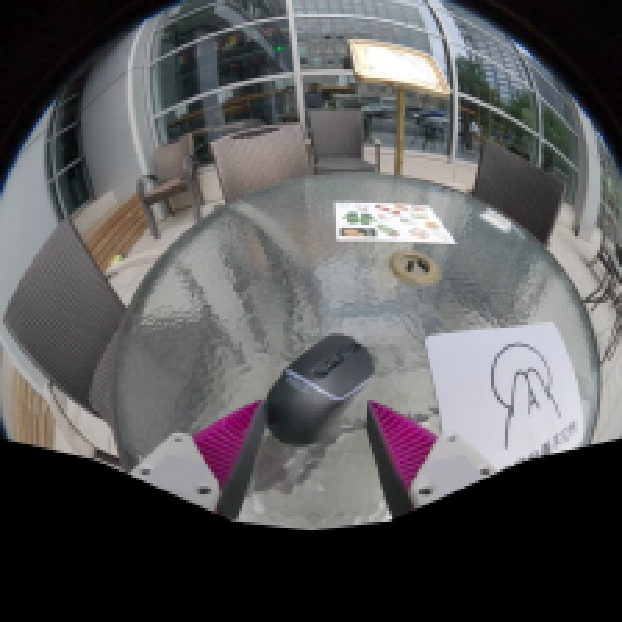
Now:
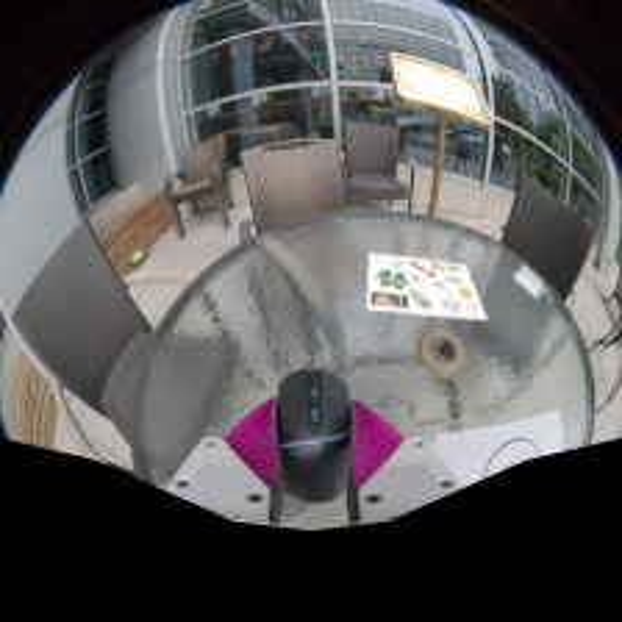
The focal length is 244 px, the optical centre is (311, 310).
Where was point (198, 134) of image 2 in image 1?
[167, 136]
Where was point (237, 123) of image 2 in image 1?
[204, 122]
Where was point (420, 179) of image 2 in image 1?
[387, 159]
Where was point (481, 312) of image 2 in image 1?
[449, 238]
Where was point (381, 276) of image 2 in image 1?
[348, 216]
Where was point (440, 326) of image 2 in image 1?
[410, 248]
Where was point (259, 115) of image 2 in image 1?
[225, 112]
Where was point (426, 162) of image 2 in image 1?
[392, 143]
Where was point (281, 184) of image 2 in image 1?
[250, 168]
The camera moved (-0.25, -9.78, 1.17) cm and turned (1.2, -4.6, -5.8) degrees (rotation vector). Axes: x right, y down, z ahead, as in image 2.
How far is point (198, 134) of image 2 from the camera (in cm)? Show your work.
Same point in image 1: (167, 136)
Lens distortion: too large to triangulate
Depth ≈ 213.8 cm
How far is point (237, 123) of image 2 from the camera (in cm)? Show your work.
Same point in image 1: (204, 122)
Lens distortion: too large to triangulate
Depth ≈ 213.6 cm
